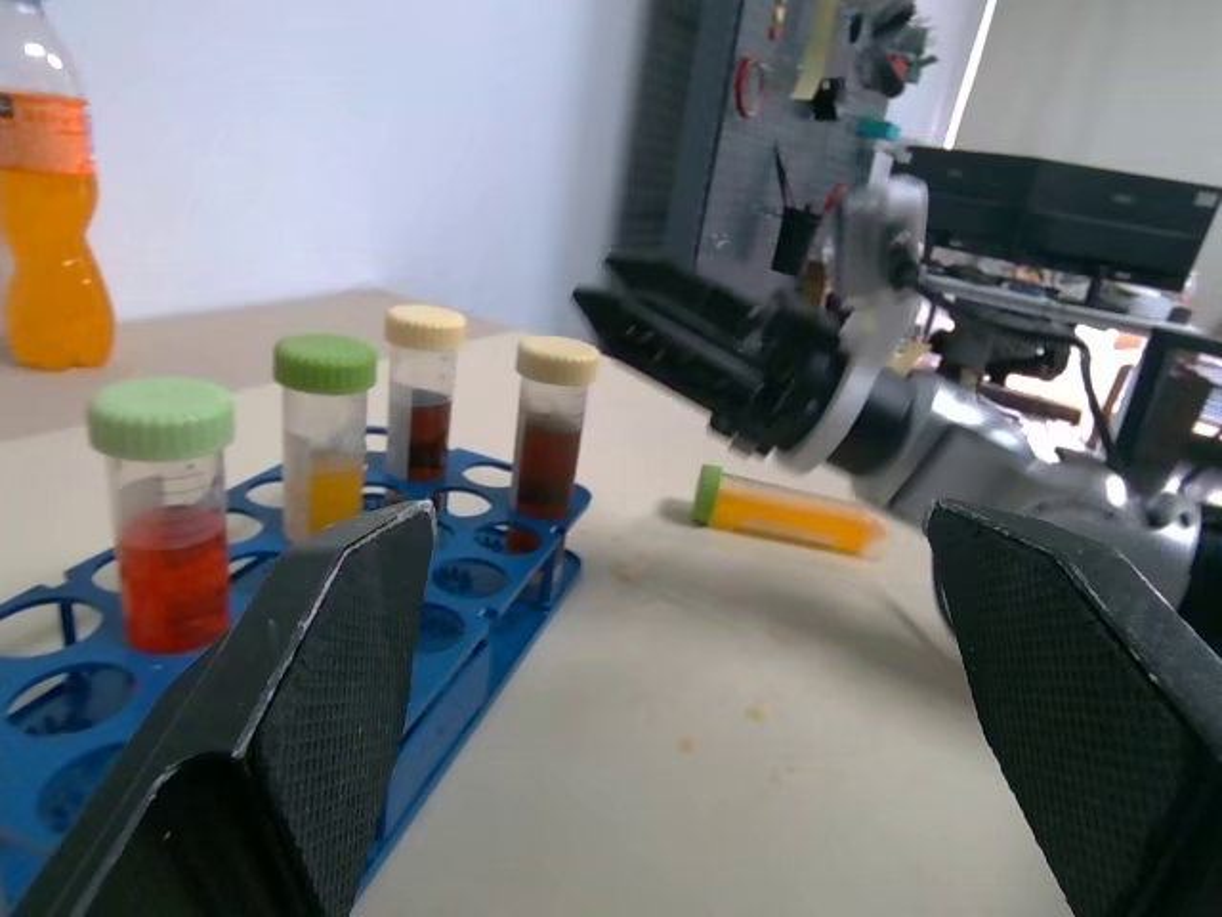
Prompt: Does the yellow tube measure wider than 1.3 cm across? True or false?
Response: True.

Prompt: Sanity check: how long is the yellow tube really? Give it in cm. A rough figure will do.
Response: 11 cm.

